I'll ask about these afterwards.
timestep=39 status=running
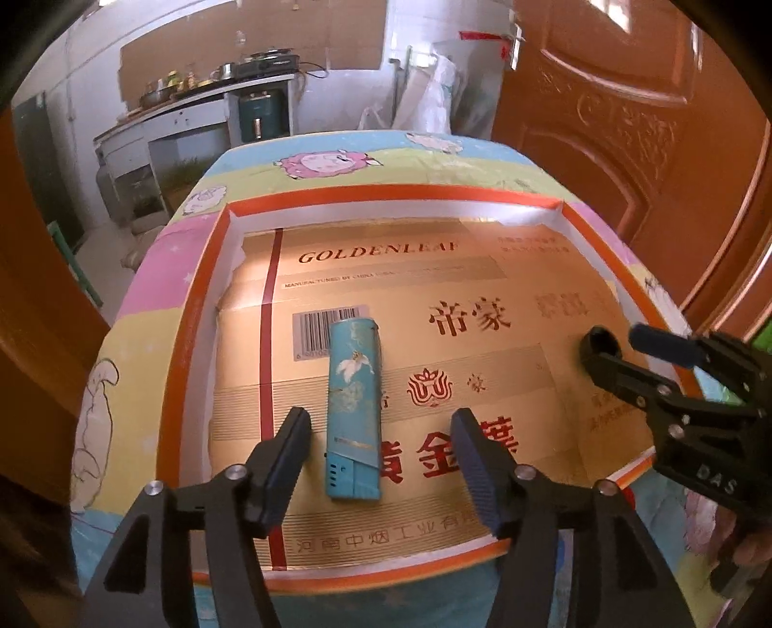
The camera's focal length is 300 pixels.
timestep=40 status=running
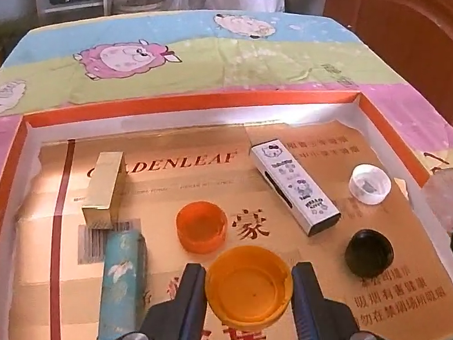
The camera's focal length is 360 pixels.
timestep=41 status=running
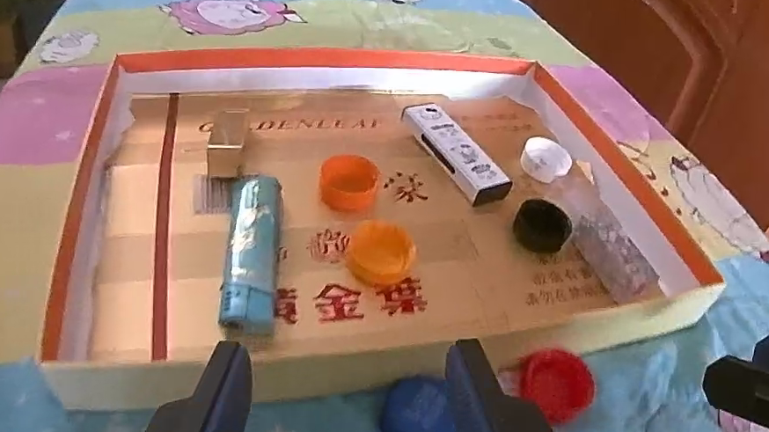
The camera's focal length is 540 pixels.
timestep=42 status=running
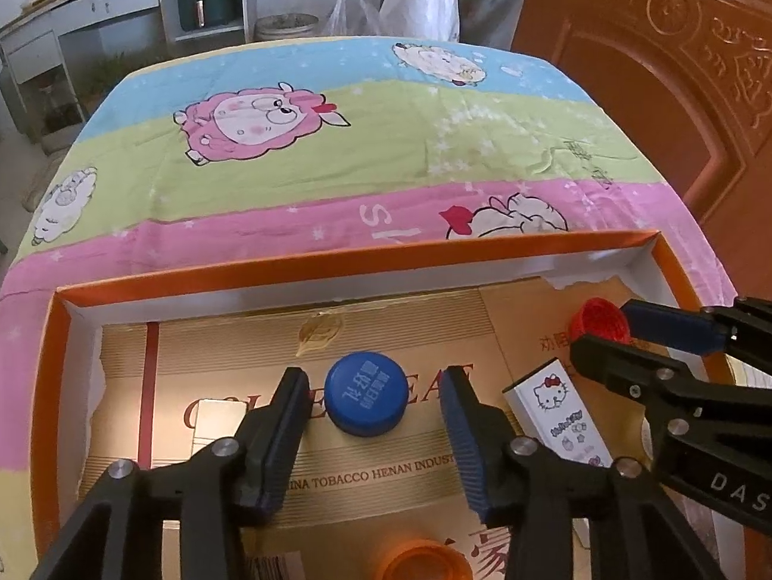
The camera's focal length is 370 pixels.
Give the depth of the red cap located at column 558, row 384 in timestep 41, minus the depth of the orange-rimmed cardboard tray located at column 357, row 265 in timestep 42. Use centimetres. 6.3 cm
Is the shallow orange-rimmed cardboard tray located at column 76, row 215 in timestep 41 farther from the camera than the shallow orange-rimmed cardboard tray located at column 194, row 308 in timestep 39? yes
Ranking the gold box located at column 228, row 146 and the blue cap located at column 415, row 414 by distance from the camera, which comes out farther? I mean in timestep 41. the gold box
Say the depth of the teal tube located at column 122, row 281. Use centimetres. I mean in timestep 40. 17.5 cm
